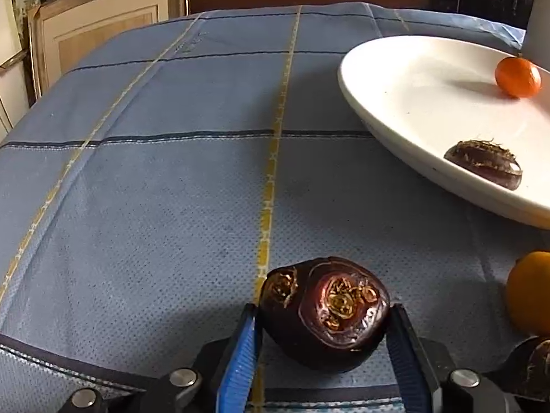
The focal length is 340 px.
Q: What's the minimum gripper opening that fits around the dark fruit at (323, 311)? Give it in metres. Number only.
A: 0.043
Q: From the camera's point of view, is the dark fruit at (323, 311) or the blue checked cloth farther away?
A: blue checked cloth
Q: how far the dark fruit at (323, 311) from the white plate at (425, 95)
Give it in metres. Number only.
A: 0.216
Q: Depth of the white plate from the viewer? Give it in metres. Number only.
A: 0.256
